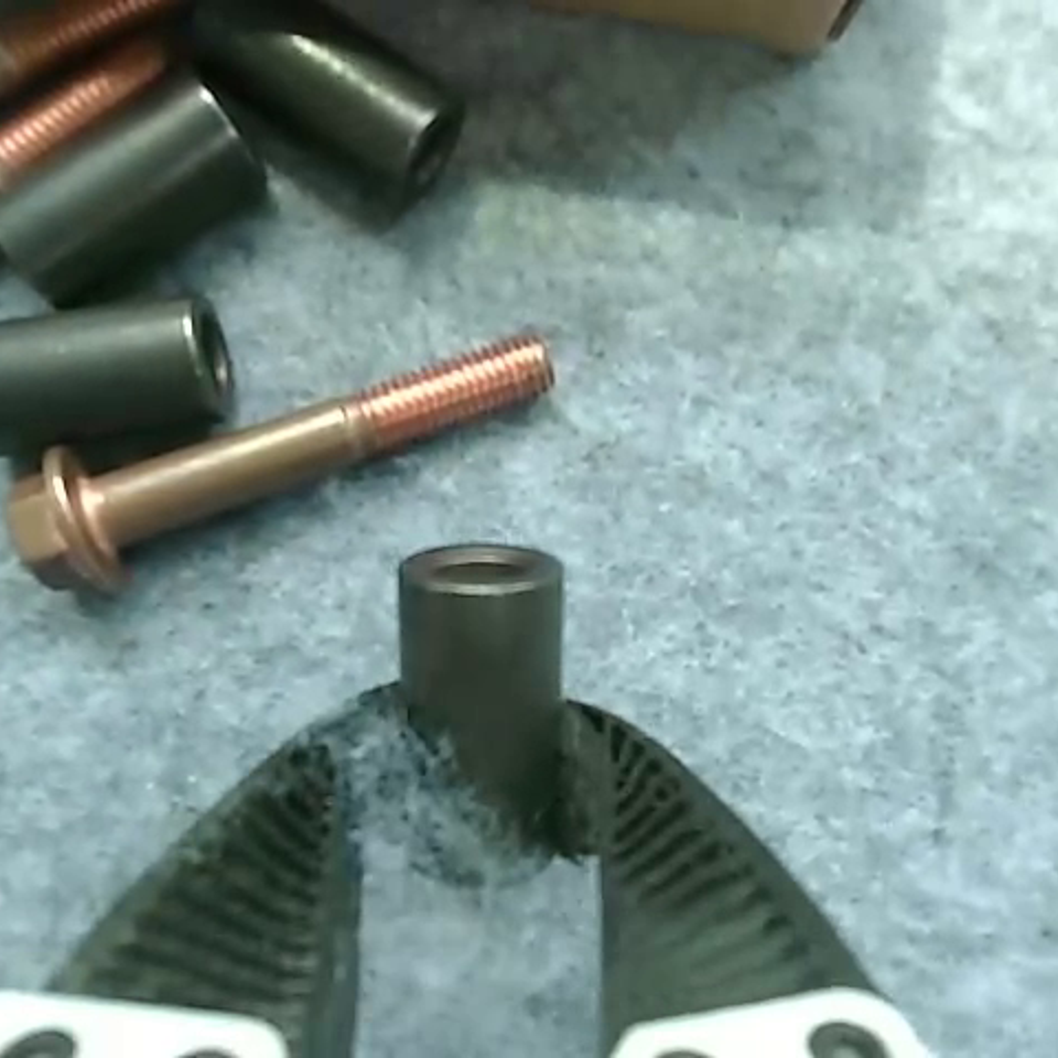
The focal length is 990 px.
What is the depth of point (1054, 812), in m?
0.15
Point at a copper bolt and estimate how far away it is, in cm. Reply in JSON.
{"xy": [69, 519], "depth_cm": 12.7}
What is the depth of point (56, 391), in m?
0.13
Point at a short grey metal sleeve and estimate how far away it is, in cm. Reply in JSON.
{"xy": [168, 166], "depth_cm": 13.1}
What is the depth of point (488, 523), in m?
0.14
